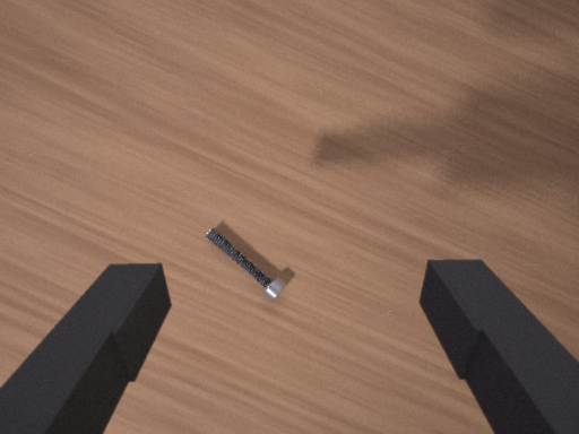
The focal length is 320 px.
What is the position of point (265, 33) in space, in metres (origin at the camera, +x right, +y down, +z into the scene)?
(-0.016, -0.122, 0.211)

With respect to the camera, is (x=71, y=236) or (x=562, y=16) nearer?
(x=71, y=236)

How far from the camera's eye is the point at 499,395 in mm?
57

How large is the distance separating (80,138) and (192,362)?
0.511 feet

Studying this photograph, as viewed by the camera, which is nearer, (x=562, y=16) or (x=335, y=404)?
(x=335, y=404)

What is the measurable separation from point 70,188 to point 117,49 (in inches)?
3.70

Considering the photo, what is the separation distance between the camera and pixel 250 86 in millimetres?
208

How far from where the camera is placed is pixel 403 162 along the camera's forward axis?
210 millimetres

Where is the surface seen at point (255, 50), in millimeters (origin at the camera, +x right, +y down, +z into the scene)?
(-23, -110, 210)

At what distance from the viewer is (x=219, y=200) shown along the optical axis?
7.94 inches

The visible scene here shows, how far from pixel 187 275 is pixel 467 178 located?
19.2cm

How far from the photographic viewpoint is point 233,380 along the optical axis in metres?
0.19

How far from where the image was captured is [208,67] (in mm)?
207

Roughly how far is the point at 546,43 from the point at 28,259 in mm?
368

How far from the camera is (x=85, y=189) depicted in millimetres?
198

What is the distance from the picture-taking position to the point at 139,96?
0.669ft

